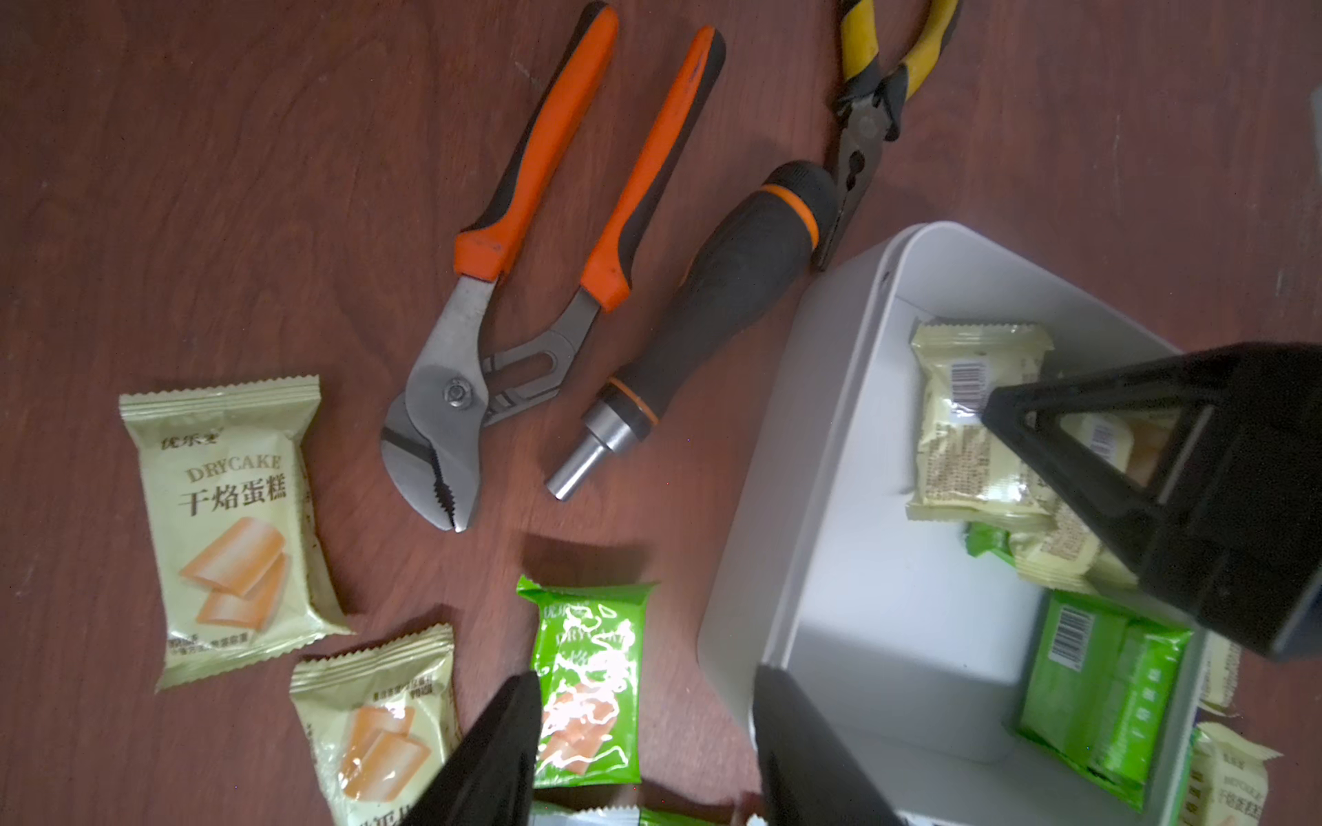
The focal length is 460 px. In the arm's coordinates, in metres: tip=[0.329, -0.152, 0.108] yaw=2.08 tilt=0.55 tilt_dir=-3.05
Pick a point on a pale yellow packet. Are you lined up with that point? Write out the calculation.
Pale yellow packet: pixel (241, 566)
Spot straight below the gripper: (596, 562)
Gap right in the picture ≈ -0.113 m
Gap up in the picture ≈ 0.011 m
Picture right, in the arm's axes = (cos(yaw), sin(yaw)) = (cos(2.08), sin(2.08)) = (-0.487, 0.873)
Picture up, in the arm's axes = (-sin(yaw), cos(yaw)) = (-0.873, -0.487)
Move = gap right · picture right + gap up · picture up = -0.113 · (-0.487, 0.873) + 0.011 · (-0.873, -0.487) = (0.045, -0.104) m
New position = tip + move = (0.329, -0.152) + (0.045, -0.104) = (0.374, -0.256) m
Distance to move = √(0.045² + (-0.104)²) = 0.113 m
Lined up (within 0.02 m)? 0.113 ≥ 0.02, so no
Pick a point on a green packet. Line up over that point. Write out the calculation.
Green packet: pixel (589, 629)
Spot straight below the gripper: (596, 562)
Gap right in the picture ≈ -0.004 m
Gap up in the picture ≈ -0.018 m
Picture right, in the arm's axes = (cos(yaw), sin(yaw)) = (cos(2.08), sin(2.08)) = (-0.487, 0.873)
Picture up, in the arm's axes = (-sin(yaw), cos(yaw)) = (-0.873, -0.487)
Move = gap right · picture right + gap up · picture up = -0.004 · (-0.487, 0.873) + (-0.018) · (-0.873, -0.487) = (0.018, 0.005) m
New position = tip + move = (0.329, -0.152) + (0.018, 0.005) = (0.347, -0.147) m
Distance to move = √(0.018² + 0.005²) = 0.019 m
Lined up before the move (within 0.02 m)? 0.019 < 0.02, so yes
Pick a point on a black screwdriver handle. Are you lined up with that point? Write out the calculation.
Black screwdriver handle: pixel (754, 253)
Spot straight below the gripper: (596, 562)
Gap right in the picture ≈ 0.054 m
Gap up in the picture ≈ 0.109 m
Picture right, in the arm's axes = (cos(yaw), sin(yaw)) = (cos(2.08), sin(2.08)) = (-0.487, 0.873)
Picture up, in the arm's axes = (-sin(yaw), cos(yaw)) = (-0.873, -0.487)
Move = gap right · picture right + gap up · picture up = 0.054 · (-0.487, 0.873) + 0.109 · (-0.873, -0.487) = (-0.121, -0.006) m
New position = tip + move = (0.329, -0.152) + (-0.121, -0.006) = (0.208, -0.158) m
Distance to move = √((-0.121)² + (-0.006)²) = 0.121 m
Lined up (within 0.02 m)? 0.121 ≥ 0.02, so no
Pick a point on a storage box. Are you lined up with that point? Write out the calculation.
Storage box: pixel (851, 595)
Spot straight below the gripper: (596, 562)
Gap right in the picture ≈ 0.117 m
Gap up in the picture ≈ -0.022 m
Picture right, in the arm's axes = (cos(yaw), sin(yaw)) = (cos(2.08), sin(2.08)) = (-0.487, 0.873)
Picture up, in the arm's axes = (-sin(yaw), cos(yaw)) = (-0.873, -0.487)
Move = gap right · picture right + gap up · picture up = 0.117 · (-0.487, 0.873) + (-0.022) · (-0.873, -0.487) = (-0.038, 0.113) m
New position = tip + move = (0.329, -0.152) + (-0.038, 0.113) = (0.291, -0.039) m
Distance to move = √((-0.038)² + 0.113²) = 0.119 m
Lined up (within 0.02 m)? 0.119 ≥ 0.02, so no
